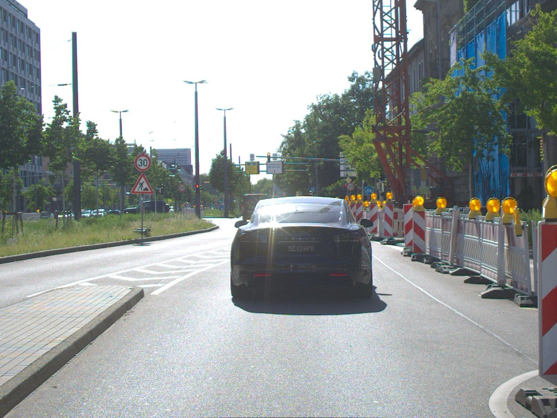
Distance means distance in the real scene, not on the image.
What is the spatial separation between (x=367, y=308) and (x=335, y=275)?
2.10ft

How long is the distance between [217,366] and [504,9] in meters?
41.6

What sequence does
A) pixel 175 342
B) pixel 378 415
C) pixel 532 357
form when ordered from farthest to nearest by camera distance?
1. pixel 175 342
2. pixel 532 357
3. pixel 378 415

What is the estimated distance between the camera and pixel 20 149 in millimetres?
42192

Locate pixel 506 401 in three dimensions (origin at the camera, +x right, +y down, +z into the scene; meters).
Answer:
(1.65, 1.38, 8.60)

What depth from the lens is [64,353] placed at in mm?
10272

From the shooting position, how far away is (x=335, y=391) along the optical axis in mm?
8855

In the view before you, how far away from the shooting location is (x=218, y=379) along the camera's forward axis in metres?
9.65

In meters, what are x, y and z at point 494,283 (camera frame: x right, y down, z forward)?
(3.53, 1.20, 19.47)

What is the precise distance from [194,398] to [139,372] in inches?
56.5

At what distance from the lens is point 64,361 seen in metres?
9.92

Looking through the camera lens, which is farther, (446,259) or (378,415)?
(446,259)

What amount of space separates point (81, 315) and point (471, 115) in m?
31.0

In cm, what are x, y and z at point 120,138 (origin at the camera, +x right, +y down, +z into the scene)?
(-842, -373, 6373)

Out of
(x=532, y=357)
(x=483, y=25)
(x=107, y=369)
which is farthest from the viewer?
(x=483, y=25)

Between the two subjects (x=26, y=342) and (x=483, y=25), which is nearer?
(x=26, y=342)

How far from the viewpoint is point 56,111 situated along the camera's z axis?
43.2 metres

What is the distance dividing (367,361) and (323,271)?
192 inches

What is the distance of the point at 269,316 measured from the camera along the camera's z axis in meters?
14.2

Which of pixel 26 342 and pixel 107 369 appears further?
pixel 26 342

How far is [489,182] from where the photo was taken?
53798mm

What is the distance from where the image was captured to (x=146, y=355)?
36.2 ft

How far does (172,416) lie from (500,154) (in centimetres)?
3658
